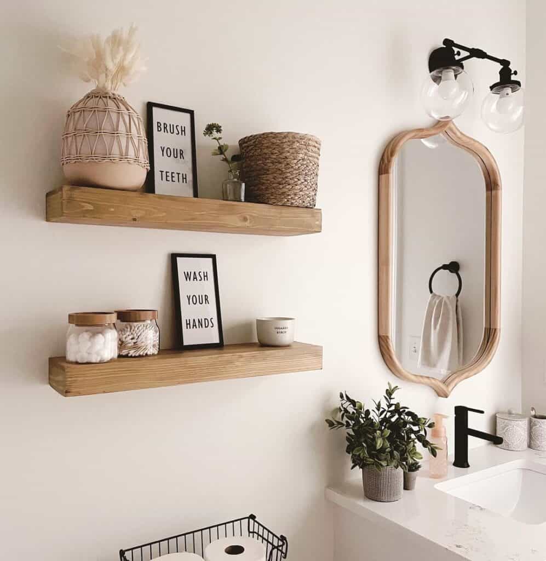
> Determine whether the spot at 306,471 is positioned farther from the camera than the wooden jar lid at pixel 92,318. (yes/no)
Yes
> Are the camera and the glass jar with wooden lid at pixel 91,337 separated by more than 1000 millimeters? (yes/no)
Yes
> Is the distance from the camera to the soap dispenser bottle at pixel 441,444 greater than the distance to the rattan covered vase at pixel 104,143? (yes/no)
Yes
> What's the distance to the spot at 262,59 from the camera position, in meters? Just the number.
2.245
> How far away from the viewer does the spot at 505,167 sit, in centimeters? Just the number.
286.2
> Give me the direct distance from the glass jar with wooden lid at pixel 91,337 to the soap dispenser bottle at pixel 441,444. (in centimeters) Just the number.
112.2
